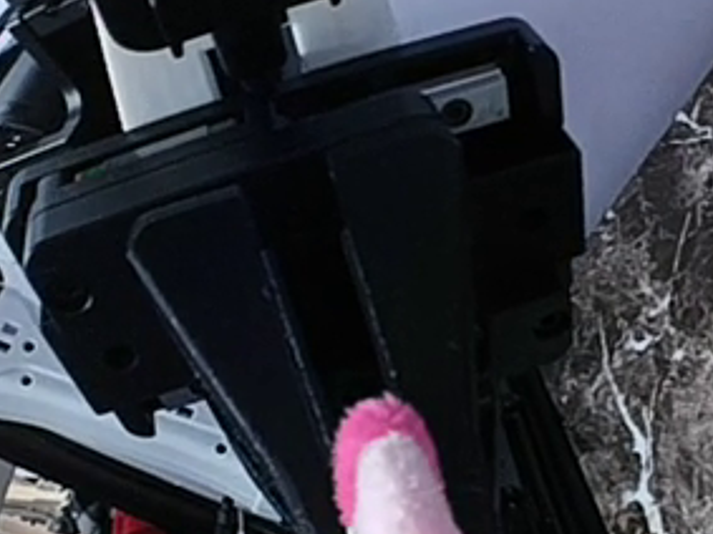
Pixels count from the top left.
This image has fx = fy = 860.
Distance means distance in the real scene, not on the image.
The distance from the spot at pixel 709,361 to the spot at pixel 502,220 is 311 millimeters.
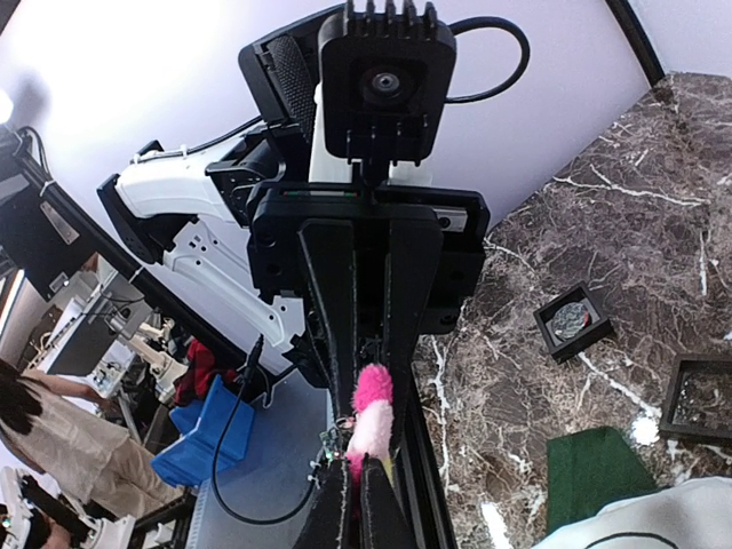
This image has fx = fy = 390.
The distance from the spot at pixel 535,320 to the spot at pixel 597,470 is 184 millimeters.
